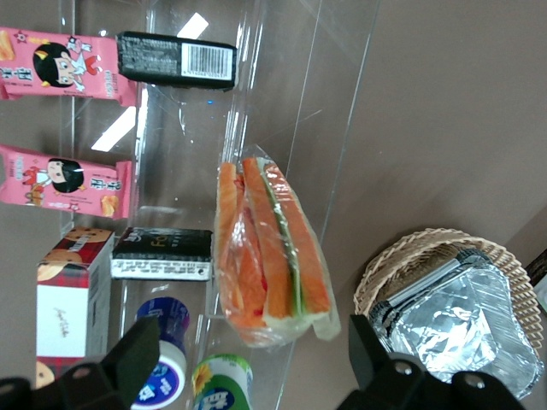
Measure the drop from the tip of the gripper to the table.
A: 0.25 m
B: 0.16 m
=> A
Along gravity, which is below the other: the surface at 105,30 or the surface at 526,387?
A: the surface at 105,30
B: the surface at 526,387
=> A
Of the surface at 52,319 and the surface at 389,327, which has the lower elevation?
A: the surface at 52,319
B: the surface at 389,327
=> B
